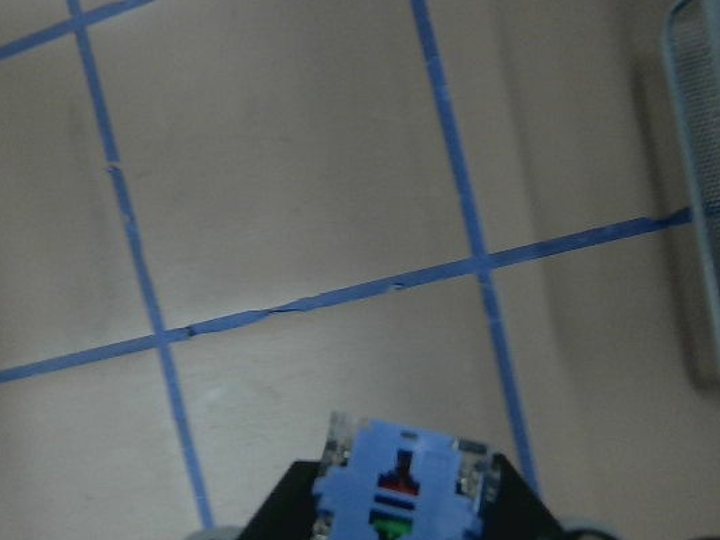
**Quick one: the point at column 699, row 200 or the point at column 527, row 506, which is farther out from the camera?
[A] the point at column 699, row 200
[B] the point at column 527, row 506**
A

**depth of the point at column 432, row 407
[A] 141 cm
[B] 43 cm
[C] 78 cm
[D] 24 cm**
B

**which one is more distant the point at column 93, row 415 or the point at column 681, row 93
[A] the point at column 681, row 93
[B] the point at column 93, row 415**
B

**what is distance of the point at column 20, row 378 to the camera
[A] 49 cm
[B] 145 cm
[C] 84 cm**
A

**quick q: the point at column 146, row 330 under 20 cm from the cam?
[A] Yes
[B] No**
B

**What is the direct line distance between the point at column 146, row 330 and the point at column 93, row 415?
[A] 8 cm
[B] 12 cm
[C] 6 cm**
A

